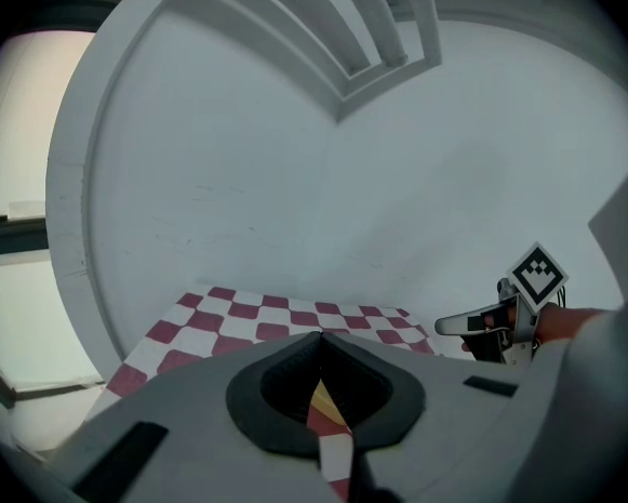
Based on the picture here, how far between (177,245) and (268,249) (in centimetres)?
36.3

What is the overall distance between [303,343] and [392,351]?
0.170ft

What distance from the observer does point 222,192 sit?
48.7 cm

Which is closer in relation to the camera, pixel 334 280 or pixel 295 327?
pixel 295 327

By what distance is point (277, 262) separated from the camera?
77.9 centimetres

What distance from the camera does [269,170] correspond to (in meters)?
0.59

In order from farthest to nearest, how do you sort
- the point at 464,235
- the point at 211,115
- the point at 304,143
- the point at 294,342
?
1. the point at 304,143
2. the point at 464,235
3. the point at 211,115
4. the point at 294,342

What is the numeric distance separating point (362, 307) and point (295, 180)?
61.7cm

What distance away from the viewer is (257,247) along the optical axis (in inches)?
26.33

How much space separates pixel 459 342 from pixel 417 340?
313mm

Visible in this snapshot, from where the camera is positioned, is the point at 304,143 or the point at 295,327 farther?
the point at 304,143

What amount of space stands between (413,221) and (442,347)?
0.58 meters

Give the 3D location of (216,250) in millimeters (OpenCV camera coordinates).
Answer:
(-344, -4, 533)

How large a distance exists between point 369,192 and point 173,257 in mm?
814

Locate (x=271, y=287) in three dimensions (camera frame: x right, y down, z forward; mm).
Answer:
(-212, 179, 798)

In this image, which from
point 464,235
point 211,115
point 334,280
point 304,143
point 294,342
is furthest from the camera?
point 334,280

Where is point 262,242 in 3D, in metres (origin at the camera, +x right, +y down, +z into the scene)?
(-0.220, -0.037, 0.678)

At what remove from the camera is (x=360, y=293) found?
78.0cm

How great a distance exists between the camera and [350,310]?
55.4cm

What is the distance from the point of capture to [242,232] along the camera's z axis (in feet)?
1.95

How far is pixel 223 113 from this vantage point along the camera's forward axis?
38.3cm

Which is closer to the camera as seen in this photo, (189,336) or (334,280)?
(189,336)

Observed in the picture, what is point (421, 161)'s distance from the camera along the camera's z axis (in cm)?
56.8
